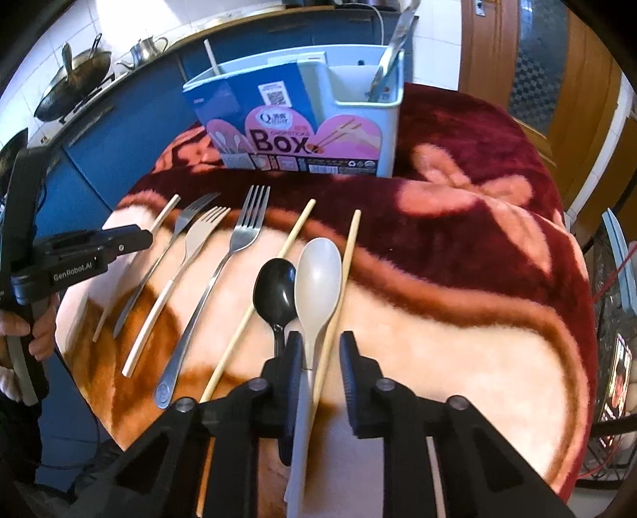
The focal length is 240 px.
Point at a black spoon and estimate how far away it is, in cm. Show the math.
Location: (273, 295)
Edge pixels: (254, 308), (295, 306)
Apparent span = √((295 - 254)² + (308 - 306)²) = 41 px
True span ≈ 2.4 cm
Distance = focal length × true span / apparent span = 240 × 2.4 / 41 = 14.0 cm
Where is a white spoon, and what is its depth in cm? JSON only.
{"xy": [317, 286], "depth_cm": 13.8}
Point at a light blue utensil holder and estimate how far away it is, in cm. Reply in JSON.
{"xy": [337, 74], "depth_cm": 16.0}
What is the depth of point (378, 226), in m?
0.167
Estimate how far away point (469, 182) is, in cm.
19.8
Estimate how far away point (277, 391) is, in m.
0.078
